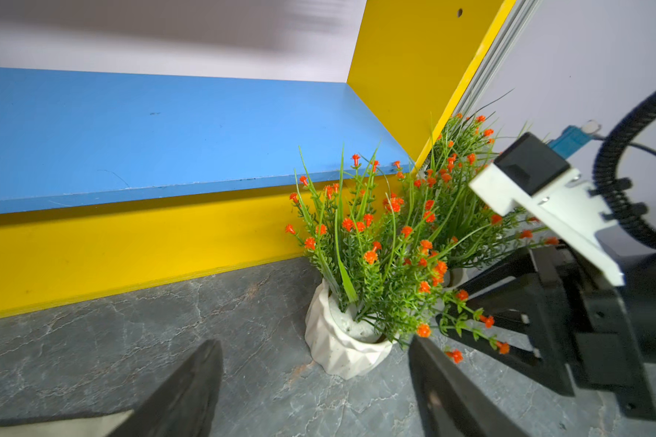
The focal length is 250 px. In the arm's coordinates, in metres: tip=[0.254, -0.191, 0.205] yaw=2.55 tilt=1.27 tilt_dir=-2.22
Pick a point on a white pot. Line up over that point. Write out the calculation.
White pot: pixel (348, 357)
Going straight down, the gripper lands at: (270, 426)
Gap right in the picture ≈ 0.060 m
Gap up in the picture ≈ 0.040 m
Picture right, in the arm's axes = (cos(yaw), sin(yaw)) = (cos(2.55), sin(2.55)) = (-0.830, 0.558)
Picture up, in the arm's axes = (-sin(yaw), cos(yaw)) = (-0.558, -0.830)
Move = gap right · picture right + gap up · picture up = 0.060 · (-0.830, 0.558) + 0.040 · (-0.558, -0.830) = (-0.072, 0.000) m
New position = tip + move = (0.254, -0.191) + (-0.072, 0.000) = (0.182, -0.191) m
Length of the move = √((-0.072)² + 0.000²) = 0.072 m
Lined up to begin with (within 0.02 m)? 0.072 ≥ 0.02, so no
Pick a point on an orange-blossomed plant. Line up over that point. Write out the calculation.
Orange-blossomed plant: pixel (373, 255)
Going straight down, the gripper lands at: (270, 426)
Gap right in the picture ≈ 0.047 m
Gap up in the picture ≈ 0.066 m
Picture right, in the arm's axes = (cos(yaw), sin(yaw)) = (cos(2.55), sin(2.55)) = (-0.830, 0.558)
Picture up, in the arm's axes = (-sin(yaw), cos(yaw)) = (-0.558, -0.830)
Move = gap right · picture right + gap up · picture up = 0.047 · (-0.830, 0.558) + 0.066 · (-0.558, -0.830) = (-0.076, -0.029) m
New position = tip + move = (0.254, -0.191) + (-0.076, -0.029) = (0.178, -0.220) m
Length of the move = √((-0.076)² + (-0.029)²) = 0.081 m
Lined up to begin with (within 0.02 m)? 0.081 ≥ 0.02, so no
